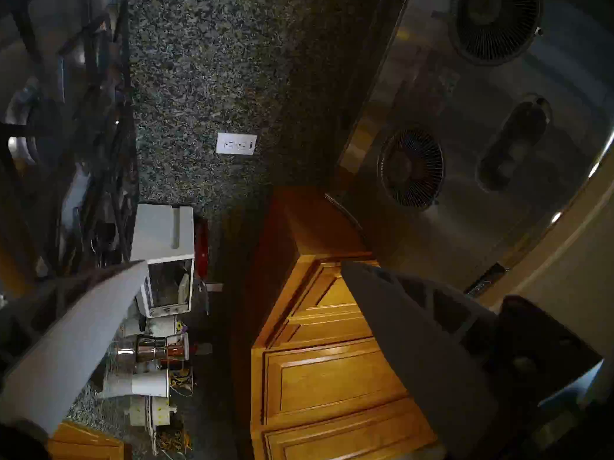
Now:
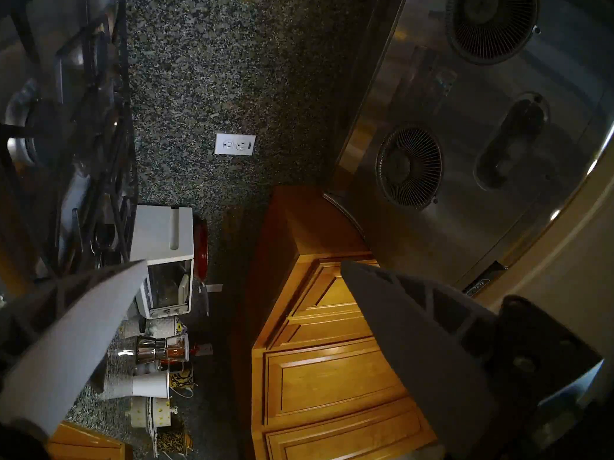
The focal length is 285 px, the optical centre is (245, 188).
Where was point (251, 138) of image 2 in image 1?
[253, 138]
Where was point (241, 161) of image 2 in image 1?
[242, 161]
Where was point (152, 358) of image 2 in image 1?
[152, 357]
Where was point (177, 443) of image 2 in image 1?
[176, 441]
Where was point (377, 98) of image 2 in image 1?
[379, 98]
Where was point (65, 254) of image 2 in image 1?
[66, 254]
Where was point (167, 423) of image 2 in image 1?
[166, 422]
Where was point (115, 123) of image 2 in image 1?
[117, 122]
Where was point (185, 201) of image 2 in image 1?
[186, 200]
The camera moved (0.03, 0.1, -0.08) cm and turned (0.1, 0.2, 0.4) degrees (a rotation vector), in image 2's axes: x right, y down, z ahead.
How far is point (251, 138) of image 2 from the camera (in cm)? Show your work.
Same point in image 1: (253, 138)
Lens distortion: small
With the camera's turn undone = (253, 138) rotated by (-0.1, -0.2, -0.4) degrees = (252, 138)
Shift in x = 252 - 251 = 1 px, too small to triangulate
Depth by eye ≈ 80.8 cm
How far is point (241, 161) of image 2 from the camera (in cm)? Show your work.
Same point in image 1: (242, 161)
Lens distortion: small
With the camera's turn undone = (242, 161) rotated by (-0.1, -0.2, -0.4) degrees = (241, 162)
Shift in y = 162 - 161 = 1 px, too small to triangulate
Depth by eye ≈ 85.7 cm
